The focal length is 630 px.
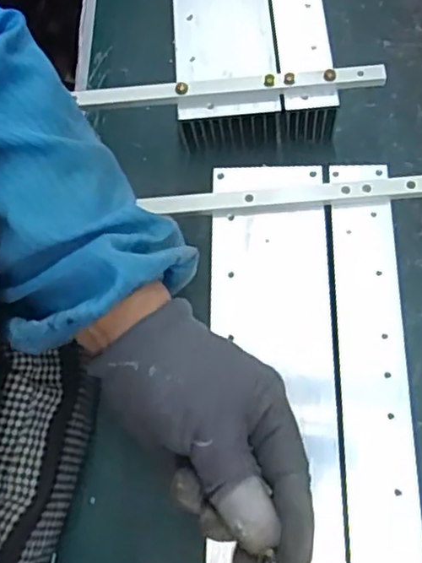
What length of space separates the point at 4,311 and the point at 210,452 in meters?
0.125

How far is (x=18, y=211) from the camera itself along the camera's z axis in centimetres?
31.3

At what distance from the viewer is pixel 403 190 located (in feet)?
1.377

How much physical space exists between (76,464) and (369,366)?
8.10 inches

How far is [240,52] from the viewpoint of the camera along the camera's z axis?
45.9 cm

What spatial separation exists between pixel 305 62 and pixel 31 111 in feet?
0.741

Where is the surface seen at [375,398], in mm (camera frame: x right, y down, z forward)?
(99, 67, 399)

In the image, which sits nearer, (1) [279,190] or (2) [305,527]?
(2) [305,527]

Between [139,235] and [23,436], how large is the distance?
0.423ft

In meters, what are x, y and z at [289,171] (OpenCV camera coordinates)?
(0.056, -0.078, 0.438)

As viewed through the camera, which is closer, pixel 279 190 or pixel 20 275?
pixel 20 275

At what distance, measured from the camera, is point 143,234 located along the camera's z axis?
0.328 m

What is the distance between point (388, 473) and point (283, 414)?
98 millimetres

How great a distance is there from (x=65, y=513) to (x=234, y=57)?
0.334 m

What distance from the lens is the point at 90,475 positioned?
45.3 centimetres

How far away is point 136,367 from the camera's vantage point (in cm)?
32.3

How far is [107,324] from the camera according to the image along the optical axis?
0.334 meters

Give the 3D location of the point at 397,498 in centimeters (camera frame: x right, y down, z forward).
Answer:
(10.6, 11.8, 38.5)

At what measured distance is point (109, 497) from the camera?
451mm

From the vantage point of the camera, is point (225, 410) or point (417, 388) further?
point (417, 388)

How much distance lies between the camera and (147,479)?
44.8 cm
